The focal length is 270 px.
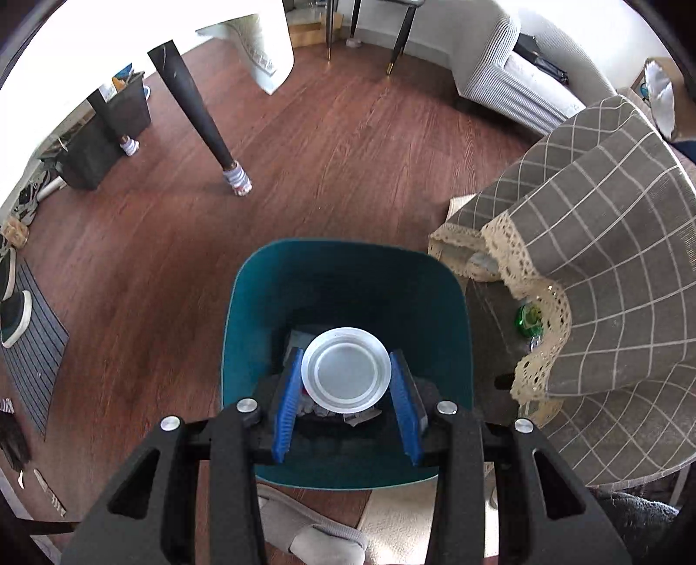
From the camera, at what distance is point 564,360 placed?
0.163 meters

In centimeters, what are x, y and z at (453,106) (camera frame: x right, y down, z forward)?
(45.7, -76.8, 87.4)

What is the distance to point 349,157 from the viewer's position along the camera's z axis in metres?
0.669

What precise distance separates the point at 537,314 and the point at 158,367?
71.4 centimetres

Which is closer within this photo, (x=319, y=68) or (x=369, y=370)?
(x=369, y=370)

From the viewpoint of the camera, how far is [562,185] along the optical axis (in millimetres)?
169

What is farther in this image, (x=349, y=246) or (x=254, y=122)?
(x=254, y=122)

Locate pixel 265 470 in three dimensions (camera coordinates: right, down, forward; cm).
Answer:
(-7.0, 15.9, 18.7)

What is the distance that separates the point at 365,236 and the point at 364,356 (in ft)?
1.592

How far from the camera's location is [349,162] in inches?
26.05

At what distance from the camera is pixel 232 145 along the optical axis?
2.112ft

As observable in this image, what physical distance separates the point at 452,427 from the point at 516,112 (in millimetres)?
1168

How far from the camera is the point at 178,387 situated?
0.425 meters

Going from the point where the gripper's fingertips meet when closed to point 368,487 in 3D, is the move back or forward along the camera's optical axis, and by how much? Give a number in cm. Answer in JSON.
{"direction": "forward", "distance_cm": 4.3}

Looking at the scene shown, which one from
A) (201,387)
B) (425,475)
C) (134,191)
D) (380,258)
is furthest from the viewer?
(134,191)

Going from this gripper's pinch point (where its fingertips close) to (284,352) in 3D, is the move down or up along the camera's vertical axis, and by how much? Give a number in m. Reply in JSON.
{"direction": "down", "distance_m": 0.081}

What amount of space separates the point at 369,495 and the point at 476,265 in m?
0.478

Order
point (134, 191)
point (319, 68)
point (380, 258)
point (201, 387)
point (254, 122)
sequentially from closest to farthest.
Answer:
point (380, 258) → point (201, 387) → point (134, 191) → point (254, 122) → point (319, 68)

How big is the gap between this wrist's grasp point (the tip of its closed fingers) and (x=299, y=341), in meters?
0.349

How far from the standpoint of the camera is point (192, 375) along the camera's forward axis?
0.438 meters

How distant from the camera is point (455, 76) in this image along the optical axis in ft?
2.522

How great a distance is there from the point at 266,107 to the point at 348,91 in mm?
316

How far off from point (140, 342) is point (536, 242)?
26.63 inches

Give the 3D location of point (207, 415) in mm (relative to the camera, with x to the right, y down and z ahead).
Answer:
(-262, 242, 418)

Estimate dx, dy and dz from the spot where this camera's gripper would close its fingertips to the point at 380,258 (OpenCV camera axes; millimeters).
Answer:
(37, -65, 143)

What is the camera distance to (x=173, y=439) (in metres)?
0.055

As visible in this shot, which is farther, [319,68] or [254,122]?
[319,68]
